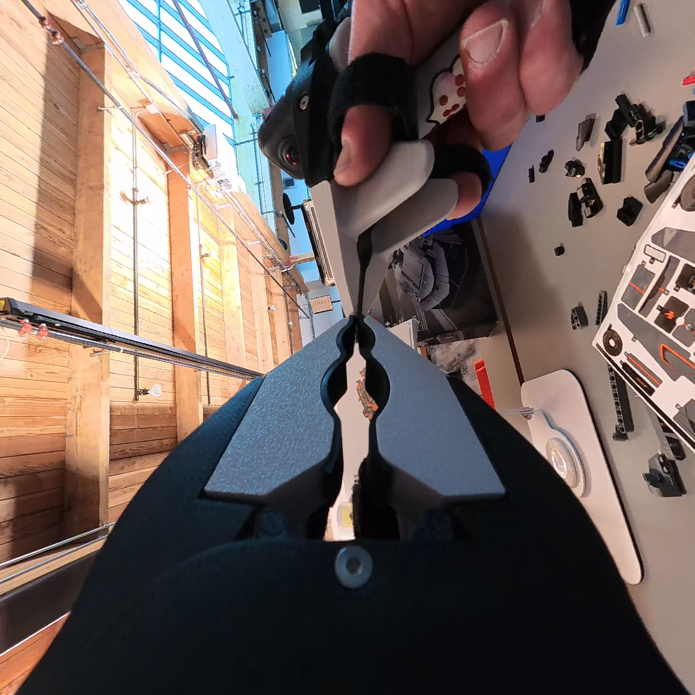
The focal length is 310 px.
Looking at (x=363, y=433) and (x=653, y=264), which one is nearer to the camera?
(x=653, y=264)

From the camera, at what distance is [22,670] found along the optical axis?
5.760 ft

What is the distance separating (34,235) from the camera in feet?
8.251

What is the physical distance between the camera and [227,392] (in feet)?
16.170

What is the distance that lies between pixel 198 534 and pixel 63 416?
10.717 feet

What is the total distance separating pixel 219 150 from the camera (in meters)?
4.117

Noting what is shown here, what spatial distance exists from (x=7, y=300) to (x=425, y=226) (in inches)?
103.29

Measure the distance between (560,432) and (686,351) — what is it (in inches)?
8.77

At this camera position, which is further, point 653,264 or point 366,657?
point 653,264

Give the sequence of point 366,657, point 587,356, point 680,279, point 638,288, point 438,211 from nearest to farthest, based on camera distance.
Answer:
1. point 366,657
2. point 438,211
3. point 680,279
4. point 638,288
5. point 587,356

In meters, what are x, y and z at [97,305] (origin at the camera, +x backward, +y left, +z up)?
(-2.664, 2.071, 0.343)

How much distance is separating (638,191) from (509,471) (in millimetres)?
295

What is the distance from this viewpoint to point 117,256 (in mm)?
3254

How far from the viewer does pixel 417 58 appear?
0.134 m

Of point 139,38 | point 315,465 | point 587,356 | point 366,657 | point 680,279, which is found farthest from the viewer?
point 139,38

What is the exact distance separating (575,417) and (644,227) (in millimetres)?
219

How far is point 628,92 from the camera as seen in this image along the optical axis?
0.230m

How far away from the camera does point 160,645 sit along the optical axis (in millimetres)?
42

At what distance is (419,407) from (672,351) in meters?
0.247

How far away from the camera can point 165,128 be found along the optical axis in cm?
420.8

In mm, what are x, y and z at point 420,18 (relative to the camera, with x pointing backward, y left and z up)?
(-122, -29, 128)

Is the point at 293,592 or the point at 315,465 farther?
the point at 315,465

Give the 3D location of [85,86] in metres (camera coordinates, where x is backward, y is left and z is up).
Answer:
(-3.203, 2.586, 2.575)
